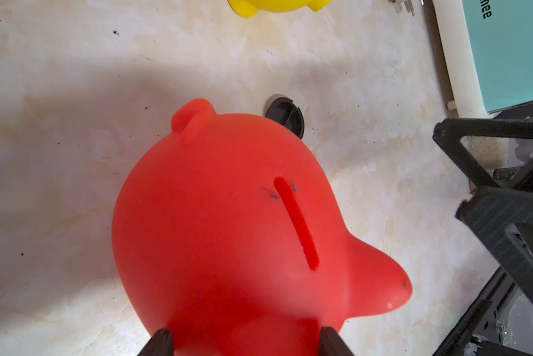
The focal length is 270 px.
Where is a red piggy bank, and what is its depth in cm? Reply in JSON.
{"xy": [245, 268], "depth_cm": 8.8}
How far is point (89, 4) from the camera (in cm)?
15.6
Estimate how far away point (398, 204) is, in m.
0.309
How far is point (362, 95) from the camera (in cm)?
28.8
